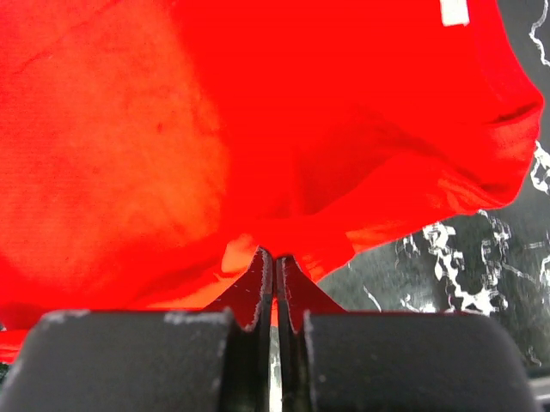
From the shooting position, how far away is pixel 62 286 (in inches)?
14.76

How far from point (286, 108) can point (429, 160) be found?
0.121 metres

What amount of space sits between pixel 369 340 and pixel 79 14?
1.128 ft

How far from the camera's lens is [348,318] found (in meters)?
0.034

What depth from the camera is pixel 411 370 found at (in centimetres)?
3.0

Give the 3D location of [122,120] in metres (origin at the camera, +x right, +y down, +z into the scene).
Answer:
(-0.140, -0.080, 0.301)

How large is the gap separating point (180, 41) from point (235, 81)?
53 mm

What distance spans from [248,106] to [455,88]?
0.158 meters

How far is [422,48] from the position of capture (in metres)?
0.240

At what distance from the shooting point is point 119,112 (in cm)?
29.8

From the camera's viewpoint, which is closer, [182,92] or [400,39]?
[400,39]

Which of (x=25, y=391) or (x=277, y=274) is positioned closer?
(x=25, y=391)

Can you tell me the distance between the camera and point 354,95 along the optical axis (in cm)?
26.4

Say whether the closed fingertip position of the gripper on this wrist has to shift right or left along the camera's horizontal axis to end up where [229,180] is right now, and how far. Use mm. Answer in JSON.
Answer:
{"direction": "left", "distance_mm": 43}

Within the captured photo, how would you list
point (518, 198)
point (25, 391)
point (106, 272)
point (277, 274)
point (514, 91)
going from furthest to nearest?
1. point (106, 272)
2. point (518, 198)
3. point (514, 91)
4. point (277, 274)
5. point (25, 391)

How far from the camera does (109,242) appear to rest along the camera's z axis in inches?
13.79

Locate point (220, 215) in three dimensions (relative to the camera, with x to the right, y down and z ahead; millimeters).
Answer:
(-55, 6, 322)

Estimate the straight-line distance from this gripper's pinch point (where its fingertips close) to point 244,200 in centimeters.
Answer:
16.6

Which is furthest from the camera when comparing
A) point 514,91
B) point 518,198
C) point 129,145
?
point 129,145

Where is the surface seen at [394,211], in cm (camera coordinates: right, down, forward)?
(9.2, 0.1, 26.6)

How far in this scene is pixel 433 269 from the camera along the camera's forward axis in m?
0.313

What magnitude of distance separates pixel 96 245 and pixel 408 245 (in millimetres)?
315

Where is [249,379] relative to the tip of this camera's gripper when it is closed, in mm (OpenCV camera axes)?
(-3, 10, -91)

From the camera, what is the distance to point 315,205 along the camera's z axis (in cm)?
29.0

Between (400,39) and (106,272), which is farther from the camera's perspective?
(106,272)

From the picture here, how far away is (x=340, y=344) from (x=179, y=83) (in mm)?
290

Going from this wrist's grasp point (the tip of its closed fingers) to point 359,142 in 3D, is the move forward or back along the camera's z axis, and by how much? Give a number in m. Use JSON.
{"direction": "forward", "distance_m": 0.127}
